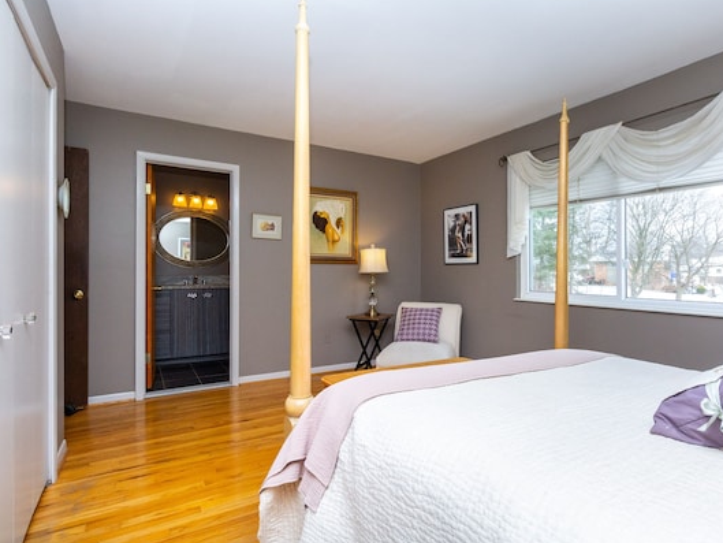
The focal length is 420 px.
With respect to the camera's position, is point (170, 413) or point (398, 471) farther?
point (170, 413)

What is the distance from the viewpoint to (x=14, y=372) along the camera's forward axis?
66.6 inches

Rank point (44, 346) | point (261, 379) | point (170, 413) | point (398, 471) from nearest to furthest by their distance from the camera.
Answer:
point (398, 471)
point (44, 346)
point (170, 413)
point (261, 379)

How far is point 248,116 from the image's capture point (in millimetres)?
3693

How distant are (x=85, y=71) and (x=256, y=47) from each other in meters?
1.28

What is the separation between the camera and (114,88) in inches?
126

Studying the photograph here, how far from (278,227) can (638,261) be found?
3.16 m

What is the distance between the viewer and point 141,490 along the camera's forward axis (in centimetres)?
219

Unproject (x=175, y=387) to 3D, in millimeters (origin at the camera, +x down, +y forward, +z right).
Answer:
(1092, 4077, -1732)

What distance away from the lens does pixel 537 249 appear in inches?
146

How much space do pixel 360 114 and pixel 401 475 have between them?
3118mm

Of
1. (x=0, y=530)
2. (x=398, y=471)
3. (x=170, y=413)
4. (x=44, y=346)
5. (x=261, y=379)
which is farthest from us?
(x=261, y=379)

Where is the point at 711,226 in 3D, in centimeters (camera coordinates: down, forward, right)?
(-28, 248, 220)

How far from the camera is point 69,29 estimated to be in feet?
8.02

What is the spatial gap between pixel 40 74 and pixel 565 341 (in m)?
2.92

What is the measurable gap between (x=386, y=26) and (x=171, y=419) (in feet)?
9.87

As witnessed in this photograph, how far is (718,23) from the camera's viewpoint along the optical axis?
211 centimetres

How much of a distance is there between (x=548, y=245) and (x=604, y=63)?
1525mm

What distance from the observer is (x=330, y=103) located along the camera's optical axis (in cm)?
332

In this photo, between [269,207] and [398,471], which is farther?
[269,207]

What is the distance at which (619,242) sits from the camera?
303 cm

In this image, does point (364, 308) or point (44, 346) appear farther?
point (364, 308)

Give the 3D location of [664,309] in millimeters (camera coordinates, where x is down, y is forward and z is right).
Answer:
(259, 2693, 2051)
